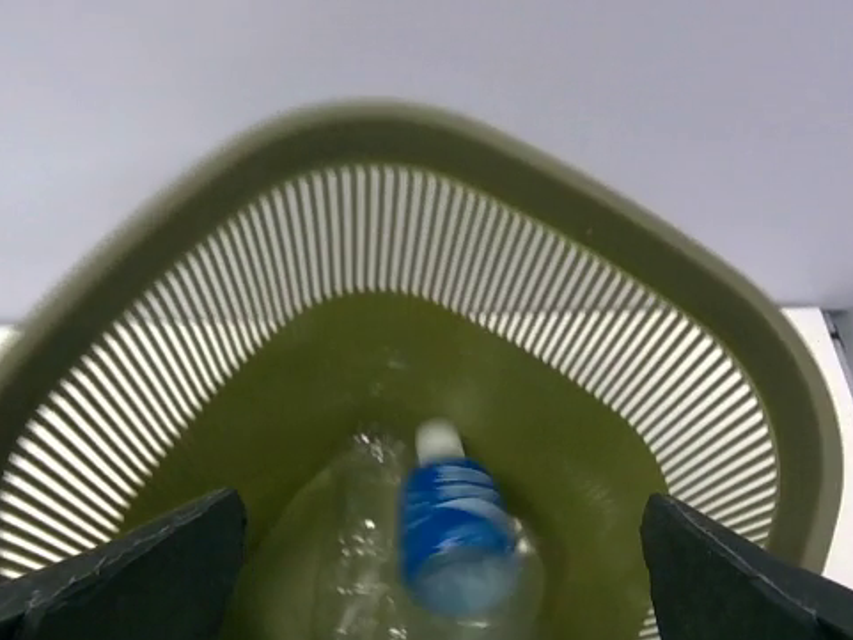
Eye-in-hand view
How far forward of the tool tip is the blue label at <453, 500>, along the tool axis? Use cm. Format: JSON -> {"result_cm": 13.4}
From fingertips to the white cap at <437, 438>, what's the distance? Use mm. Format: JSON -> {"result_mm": 281}
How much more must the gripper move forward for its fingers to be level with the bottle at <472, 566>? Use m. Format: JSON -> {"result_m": 0.103}
